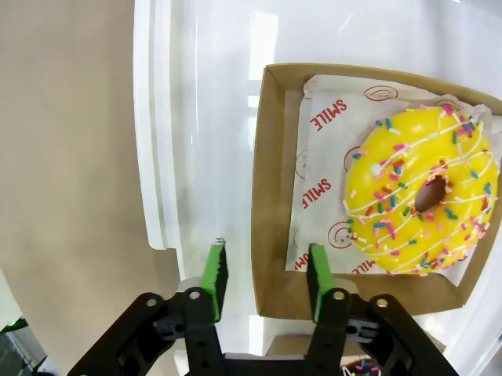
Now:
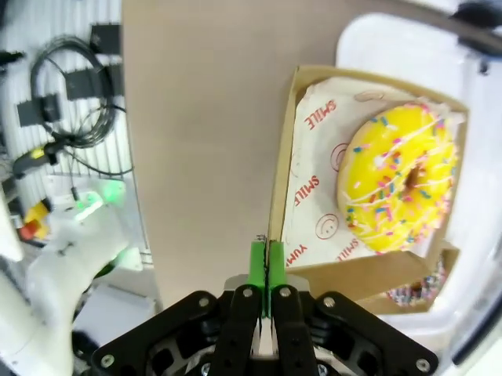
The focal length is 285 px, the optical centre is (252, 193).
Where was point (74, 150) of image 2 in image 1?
out of view
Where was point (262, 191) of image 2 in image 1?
[95, 258]
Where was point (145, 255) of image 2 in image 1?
hidden
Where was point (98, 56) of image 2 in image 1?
out of view
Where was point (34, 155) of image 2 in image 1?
out of view
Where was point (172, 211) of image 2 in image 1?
[21, 273]
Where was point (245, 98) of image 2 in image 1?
[48, 117]
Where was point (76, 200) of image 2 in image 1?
out of view
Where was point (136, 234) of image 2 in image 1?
hidden
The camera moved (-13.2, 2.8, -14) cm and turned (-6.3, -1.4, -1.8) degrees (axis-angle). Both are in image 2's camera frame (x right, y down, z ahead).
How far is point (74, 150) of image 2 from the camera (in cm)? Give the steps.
Same point in image 1: out of view, so can't triangulate
Depth ≈ 51.3 cm
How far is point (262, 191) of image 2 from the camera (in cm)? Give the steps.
Same point in image 1: (95, 258)
Lens distortion: too large to triangulate
Depth ≈ 34.6 cm
